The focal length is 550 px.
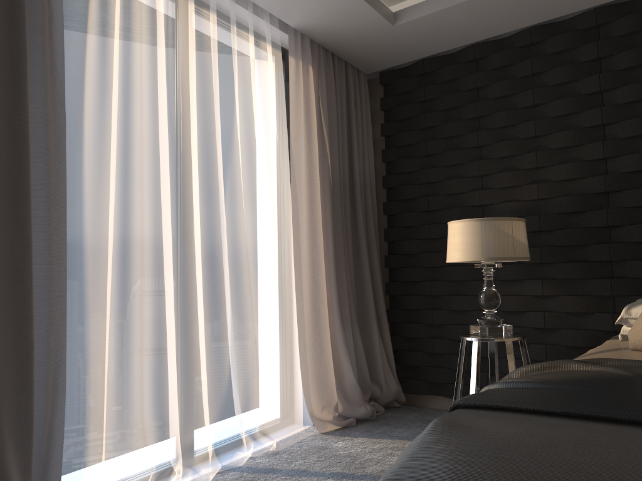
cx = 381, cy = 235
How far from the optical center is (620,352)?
7.45ft

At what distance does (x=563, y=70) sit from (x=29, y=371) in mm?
3092

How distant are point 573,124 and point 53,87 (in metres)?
2.71

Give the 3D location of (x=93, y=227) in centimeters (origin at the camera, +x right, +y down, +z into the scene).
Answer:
(-114, -3, 218)

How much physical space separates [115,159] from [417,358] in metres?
2.43

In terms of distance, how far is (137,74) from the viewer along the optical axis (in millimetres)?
2391

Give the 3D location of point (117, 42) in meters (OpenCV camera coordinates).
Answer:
(-1.10, -0.80, 2.29)

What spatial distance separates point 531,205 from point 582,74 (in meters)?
0.84

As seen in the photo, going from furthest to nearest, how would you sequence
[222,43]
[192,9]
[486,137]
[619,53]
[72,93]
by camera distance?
1. [486,137]
2. [619,53]
3. [222,43]
4. [192,9]
5. [72,93]

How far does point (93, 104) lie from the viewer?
2234 mm

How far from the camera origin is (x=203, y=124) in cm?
278

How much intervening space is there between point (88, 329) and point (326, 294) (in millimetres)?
1615

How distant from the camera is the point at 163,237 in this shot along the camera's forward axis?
8.02 ft

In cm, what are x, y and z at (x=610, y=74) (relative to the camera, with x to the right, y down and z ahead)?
(133, -93, 319)

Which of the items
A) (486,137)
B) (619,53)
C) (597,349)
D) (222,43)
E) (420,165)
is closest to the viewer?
(597,349)

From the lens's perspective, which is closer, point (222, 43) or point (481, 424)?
point (481, 424)

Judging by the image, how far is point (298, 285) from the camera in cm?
335

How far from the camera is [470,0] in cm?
314

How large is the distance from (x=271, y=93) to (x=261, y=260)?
3.23 ft

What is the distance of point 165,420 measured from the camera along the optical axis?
7.93 ft

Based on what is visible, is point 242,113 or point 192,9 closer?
point 192,9

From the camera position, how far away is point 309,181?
350cm
